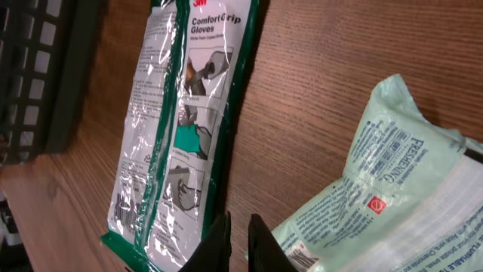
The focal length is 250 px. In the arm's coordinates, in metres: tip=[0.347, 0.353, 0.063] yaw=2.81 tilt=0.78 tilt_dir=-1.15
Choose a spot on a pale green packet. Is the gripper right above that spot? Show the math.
Pale green packet: at (373, 223)
Going straight down, the gripper lands at: (303, 201)
Offset right in the picture ≈ 0.041 m
Offset up in the picture ≈ -0.004 m
Picture right, in the arm's axes = (cos(yaw), sin(yaw)) = (cos(2.81), sin(2.81)) = (-0.946, 0.326)
Picture up, in the arm's axes = (-sin(yaw), cos(yaw)) = (-0.326, -0.946)
Move = offset right × picture right + offset up × picture up = 0.041 × (-0.946, 0.326) + (-0.004) × (-0.326, -0.946) = (-0.037, 0.017) m
Goal = tip + move = (0.347, 0.353) + (-0.037, 0.017) = (0.310, 0.370) m
Length of the move = √((-0.037)² + 0.017²) = 0.041 m
Lined up (within 0.02 m)? 0.041 ≥ 0.02, so no
